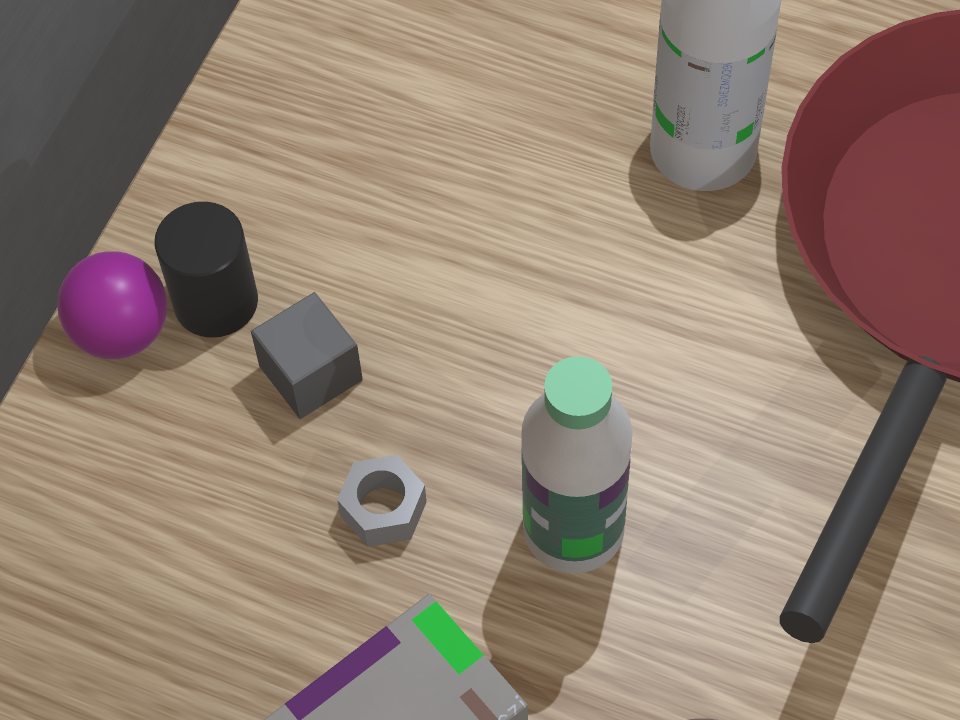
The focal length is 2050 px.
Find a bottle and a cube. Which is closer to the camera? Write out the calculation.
Bottle: pixel (575, 468), depth ≈ 93.1 cm
Cube: pixel (307, 355), depth ≈ 104.6 cm
Comparison: 93.1 < 104.6
Answer: bottle
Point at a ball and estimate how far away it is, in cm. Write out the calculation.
Pixel: (112, 305)
Endpoints: (73, 267), (150, 343)
Size in pixels = sqrt((150 - 73)^2 + (343 - 267)^2) = 108 px
Real size ≈ 5.5 cm
Distance from the camera = focal length * real size / size in pixels = 2050 * 5.5 / 108 = 104.4 cm
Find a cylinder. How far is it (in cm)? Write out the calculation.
Pixel: (207, 268)
Endpoints: (190, 203), (223, 335)
Size in pixels = sqrt((223 - 190)^2 + (335 - 203)^2) = 136 px
Real size ≈ 7.5 cm
Distance from the camera = focal length * real size / size in pixels = 2050 * 7.5 / 136 = 113.1 cm
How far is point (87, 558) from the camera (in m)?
1.037
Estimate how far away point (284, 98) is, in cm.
117.4
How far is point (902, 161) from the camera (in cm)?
113.7
